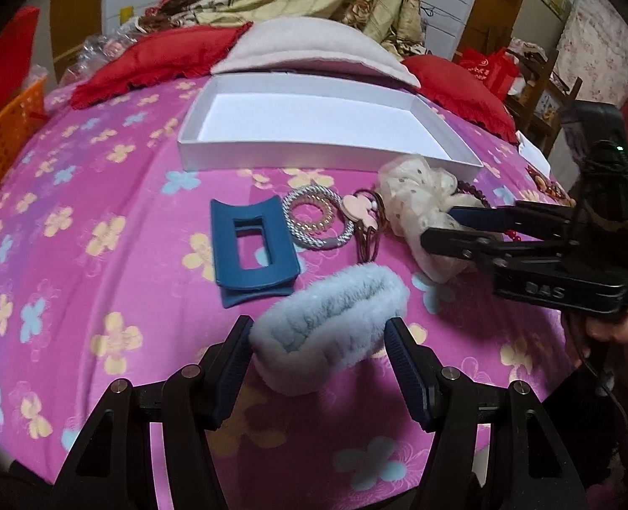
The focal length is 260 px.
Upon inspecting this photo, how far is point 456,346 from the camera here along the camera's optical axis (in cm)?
15.6

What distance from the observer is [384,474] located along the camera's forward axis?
10.3 cm

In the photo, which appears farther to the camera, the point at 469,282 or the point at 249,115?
the point at 249,115

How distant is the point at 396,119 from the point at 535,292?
353mm

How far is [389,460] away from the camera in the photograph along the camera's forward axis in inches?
4.29

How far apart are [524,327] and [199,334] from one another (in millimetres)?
264

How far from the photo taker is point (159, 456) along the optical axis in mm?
90

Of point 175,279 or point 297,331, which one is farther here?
point 175,279

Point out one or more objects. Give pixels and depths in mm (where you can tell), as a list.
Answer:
- pale blue furry band (331, 317)
- blue clip (250, 250): 176 mm
- silver coil ties (314, 220)
- pink charm tie (360, 208)

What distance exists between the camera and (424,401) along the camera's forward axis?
0.07 metres

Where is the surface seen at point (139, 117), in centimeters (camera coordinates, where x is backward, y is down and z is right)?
(-27.1, -19.9, -25.2)

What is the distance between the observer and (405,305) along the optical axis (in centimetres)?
12.3

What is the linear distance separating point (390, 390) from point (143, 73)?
61.5cm

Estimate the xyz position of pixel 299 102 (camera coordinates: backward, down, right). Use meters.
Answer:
(-0.328, -0.220, -0.021)

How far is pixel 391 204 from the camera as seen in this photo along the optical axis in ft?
0.63

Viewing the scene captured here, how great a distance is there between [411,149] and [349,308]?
27.0 centimetres

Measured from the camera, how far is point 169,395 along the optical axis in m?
0.06

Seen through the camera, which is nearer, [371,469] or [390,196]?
[371,469]
